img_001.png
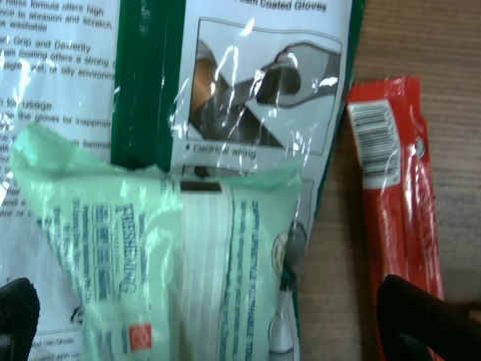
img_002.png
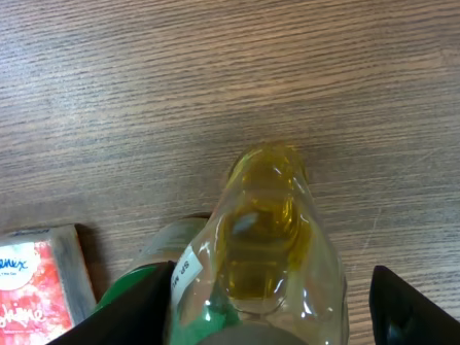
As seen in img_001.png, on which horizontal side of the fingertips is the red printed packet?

right

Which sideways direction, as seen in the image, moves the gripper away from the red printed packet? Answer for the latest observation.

right

